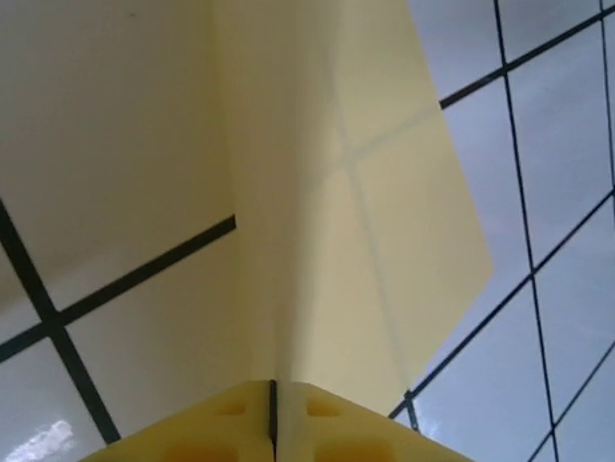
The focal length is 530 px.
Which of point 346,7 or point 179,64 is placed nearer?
point 179,64

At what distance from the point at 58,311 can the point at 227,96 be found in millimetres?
68

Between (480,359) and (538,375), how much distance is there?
60 mm

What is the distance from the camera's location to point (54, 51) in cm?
10.7

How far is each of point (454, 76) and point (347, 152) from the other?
0.208 ft

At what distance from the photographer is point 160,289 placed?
0.132 m

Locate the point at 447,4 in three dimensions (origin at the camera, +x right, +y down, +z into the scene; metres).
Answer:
(0.051, -0.083, 0.195)

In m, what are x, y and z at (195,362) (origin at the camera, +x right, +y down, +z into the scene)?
(-0.030, 0.036, 0.142)

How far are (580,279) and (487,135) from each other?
0.130m

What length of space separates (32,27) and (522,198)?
0.703 feet

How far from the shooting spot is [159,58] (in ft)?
0.405

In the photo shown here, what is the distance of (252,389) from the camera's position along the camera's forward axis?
8.7 centimetres

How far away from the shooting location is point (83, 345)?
12.0 cm

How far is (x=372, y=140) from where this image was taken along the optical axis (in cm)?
17.7

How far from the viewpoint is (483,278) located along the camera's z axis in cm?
23.4

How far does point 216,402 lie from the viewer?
3.22 inches

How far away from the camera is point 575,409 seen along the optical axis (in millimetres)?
321

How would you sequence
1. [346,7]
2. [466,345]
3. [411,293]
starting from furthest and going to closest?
1. [466,345]
2. [411,293]
3. [346,7]

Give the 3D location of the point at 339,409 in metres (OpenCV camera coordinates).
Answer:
(0.005, 0.027, 0.080)

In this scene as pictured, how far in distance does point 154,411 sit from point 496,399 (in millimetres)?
179

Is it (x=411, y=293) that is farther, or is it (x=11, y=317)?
(x=411, y=293)

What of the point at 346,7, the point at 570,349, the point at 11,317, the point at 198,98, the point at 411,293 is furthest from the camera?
the point at 570,349

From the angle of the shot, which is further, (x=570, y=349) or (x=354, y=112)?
(x=570, y=349)
